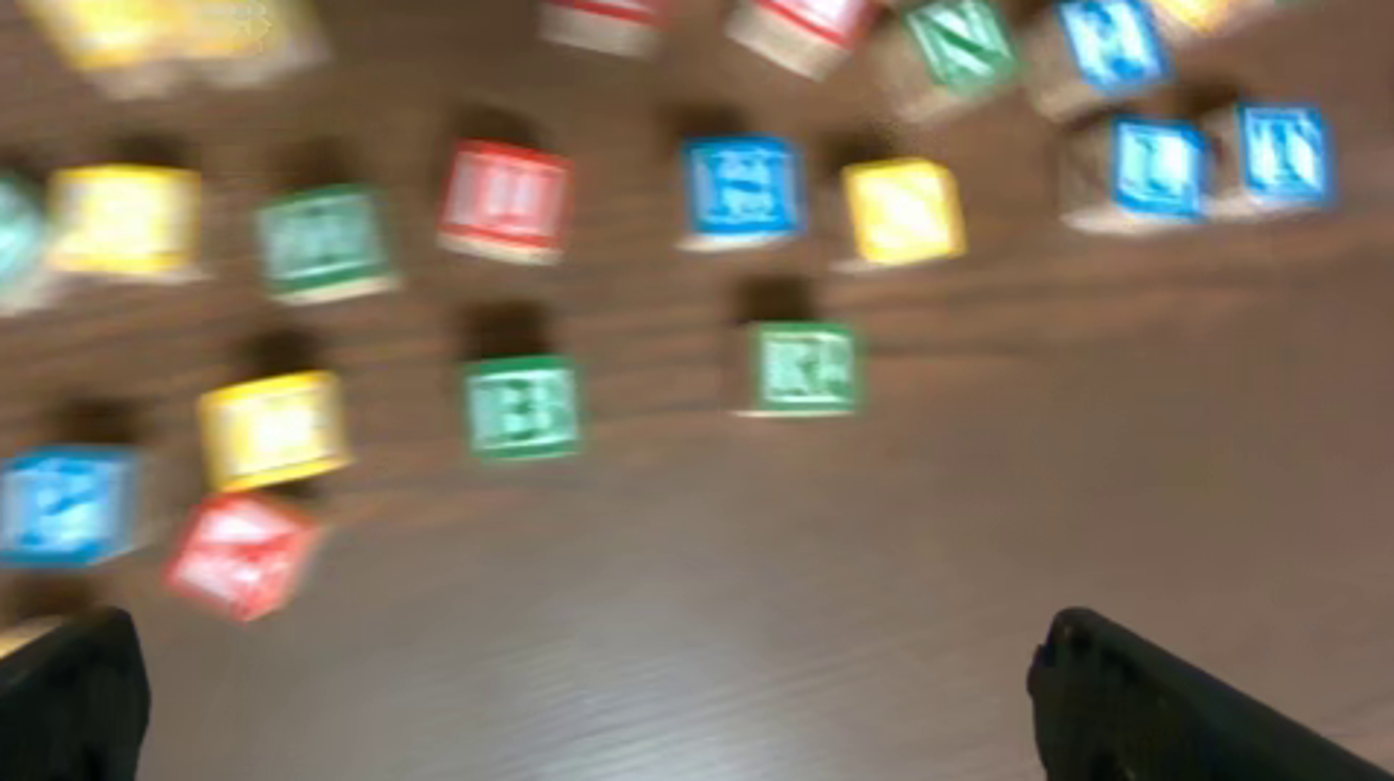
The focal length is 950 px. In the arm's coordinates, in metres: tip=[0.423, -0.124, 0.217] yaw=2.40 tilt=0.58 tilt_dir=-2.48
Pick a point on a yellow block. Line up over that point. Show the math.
Yellow block: at (266, 418)
Going straight down, the gripper lands at: (503, 509)
Error right in the picture ≈ -0.072 m
Error up in the picture ≈ 0.028 m
Picture right, in the arm's axes = (cos(yaw), sin(yaw)) = (cos(2.40), sin(2.40)) = (-0.737, 0.675)
Picture up, in the arm's axes = (-sin(yaw), cos(yaw)) = (-0.675, -0.737)
Move = error right × picture right + error up × picture up = -0.072 × (-0.737, 0.675) + 0.028 × (-0.675, -0.737) = (0.034, -0.069) m
Goal = tip + move = (0.423, -0.124) + (0.034, -0.069) = (0.457, -0.193) m
Distance to move = √(0.034² + (-0.069)²) = 0.077 m
Lined up to begin with (within 0.02 m)? 0.077 ≥ 0.02, so no
